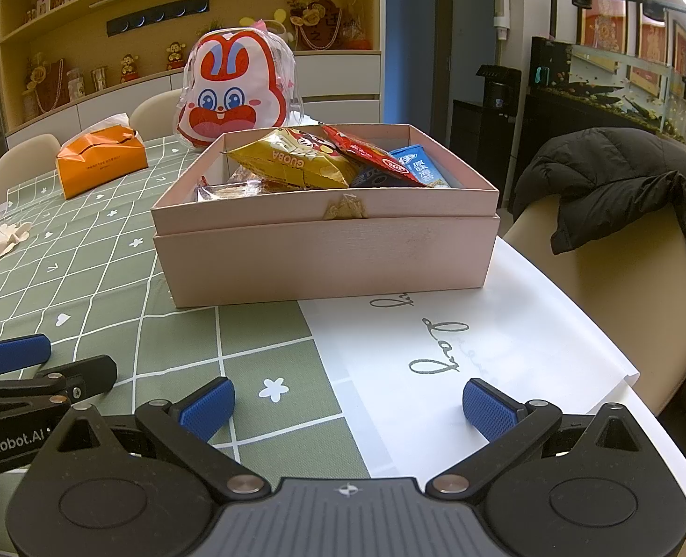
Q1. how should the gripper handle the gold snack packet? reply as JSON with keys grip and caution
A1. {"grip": "light pinch on an edge of the packet", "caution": "don't squeeze hard, the contents may crush or the packet may burst"}

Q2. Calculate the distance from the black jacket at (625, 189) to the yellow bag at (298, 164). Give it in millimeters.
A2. Approximately 438 millimeters

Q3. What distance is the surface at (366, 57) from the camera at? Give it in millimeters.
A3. Approximately 1208 millimeters

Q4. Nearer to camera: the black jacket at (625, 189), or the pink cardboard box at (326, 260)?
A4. The pink cardboard box

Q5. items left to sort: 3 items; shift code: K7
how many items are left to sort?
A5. 3 items

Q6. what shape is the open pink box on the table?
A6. rectangular

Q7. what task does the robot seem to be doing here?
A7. probably picking or packing snacks at a box

